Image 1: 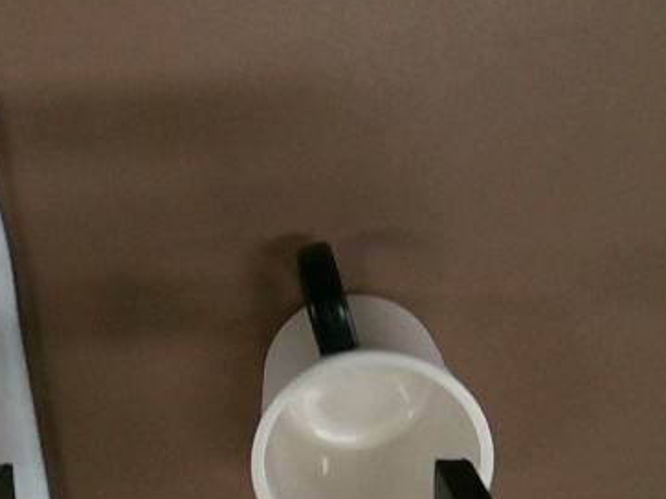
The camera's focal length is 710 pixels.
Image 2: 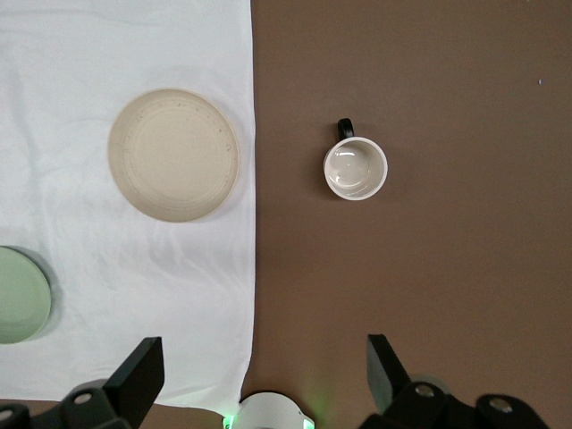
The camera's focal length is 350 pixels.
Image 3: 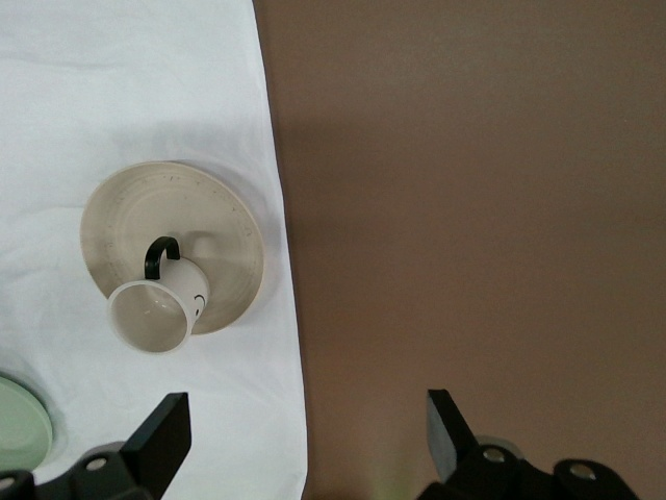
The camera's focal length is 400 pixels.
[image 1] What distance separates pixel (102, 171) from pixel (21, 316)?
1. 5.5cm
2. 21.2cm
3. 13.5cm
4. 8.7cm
4
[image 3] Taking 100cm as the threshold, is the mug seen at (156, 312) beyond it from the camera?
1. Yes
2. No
2
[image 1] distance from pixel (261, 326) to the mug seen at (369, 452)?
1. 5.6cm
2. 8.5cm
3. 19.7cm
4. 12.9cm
2
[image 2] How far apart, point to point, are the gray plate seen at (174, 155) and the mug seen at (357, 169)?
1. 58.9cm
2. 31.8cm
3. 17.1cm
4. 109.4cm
2
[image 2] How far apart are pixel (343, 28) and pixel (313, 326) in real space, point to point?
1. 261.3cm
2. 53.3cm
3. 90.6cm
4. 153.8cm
2
